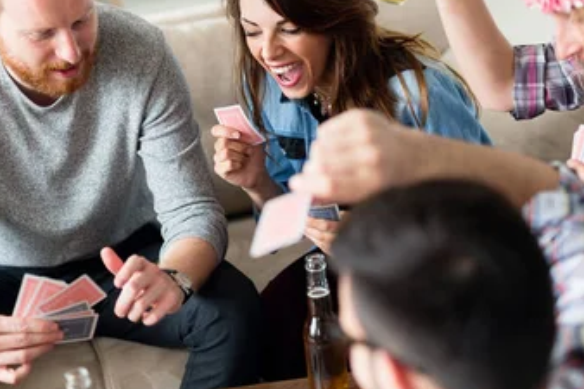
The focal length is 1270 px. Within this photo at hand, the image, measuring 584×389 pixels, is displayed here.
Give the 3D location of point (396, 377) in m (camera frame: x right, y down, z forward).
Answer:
(0.10, 0.18, 1.24)

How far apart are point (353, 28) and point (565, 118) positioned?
83 cm

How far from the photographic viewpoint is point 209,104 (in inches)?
126

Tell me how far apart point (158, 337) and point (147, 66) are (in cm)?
59

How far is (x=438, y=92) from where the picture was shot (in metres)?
2.57

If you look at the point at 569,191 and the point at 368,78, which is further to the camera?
the point at 368,78

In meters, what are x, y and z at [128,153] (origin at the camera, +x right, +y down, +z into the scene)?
(-0.36, -0.09, 2.79)

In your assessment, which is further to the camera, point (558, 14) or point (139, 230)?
point (139, 230)

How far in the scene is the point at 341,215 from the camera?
260 centimetres

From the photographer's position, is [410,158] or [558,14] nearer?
[410,158]

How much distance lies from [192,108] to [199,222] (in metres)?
0.42

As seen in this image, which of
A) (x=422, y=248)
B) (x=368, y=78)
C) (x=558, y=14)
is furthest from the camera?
(x=368, y=78)

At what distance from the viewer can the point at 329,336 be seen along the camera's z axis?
7.15 feet

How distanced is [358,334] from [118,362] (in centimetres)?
150

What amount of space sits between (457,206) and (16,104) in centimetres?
169

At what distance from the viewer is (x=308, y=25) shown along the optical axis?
8.52 ft

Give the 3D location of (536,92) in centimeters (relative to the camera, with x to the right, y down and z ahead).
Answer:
(46, -19, 239)

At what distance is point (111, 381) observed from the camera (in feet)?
8.74

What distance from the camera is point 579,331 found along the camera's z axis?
1303mm

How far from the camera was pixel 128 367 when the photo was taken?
2685mm

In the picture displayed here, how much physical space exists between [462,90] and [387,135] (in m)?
1.27

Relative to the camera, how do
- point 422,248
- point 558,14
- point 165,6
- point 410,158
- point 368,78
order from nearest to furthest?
point 422,248 → point 410,158 → point 558,14 → point 368,78 → point 165,6

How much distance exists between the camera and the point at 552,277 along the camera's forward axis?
135 cm
